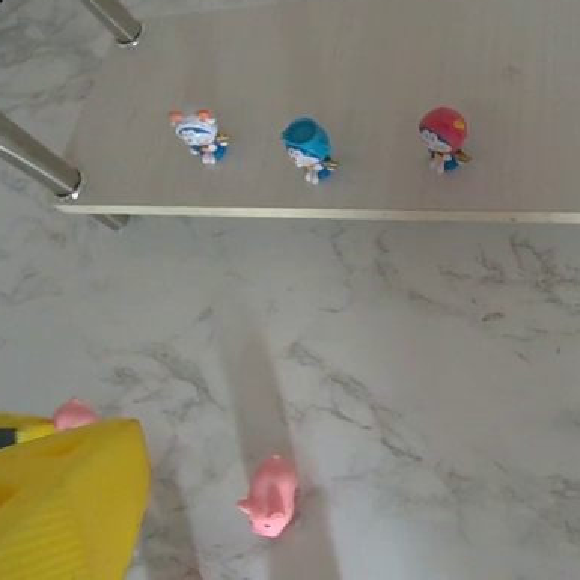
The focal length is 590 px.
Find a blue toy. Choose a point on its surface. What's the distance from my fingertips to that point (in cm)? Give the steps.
Where the fingertips would meet: at (371, 452), depth ≈ 9.3 cm
Blue toy: at (305, 139), depth ≈ 38.4 cm
Ahead = object depth - fingertip depth = 38.4 - 9.3 = 29.1 cm
Right of the fingertips ≈ -4.1 cm
Down from the fingertips ≈ -9.0 cm
Distance = √(ahead² + right² + down²) = √(29.1² + (-4.1)² + (-9.0)²) = 30.7 cm
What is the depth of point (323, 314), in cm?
44.6
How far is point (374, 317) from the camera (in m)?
0.434
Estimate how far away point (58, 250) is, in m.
0.548
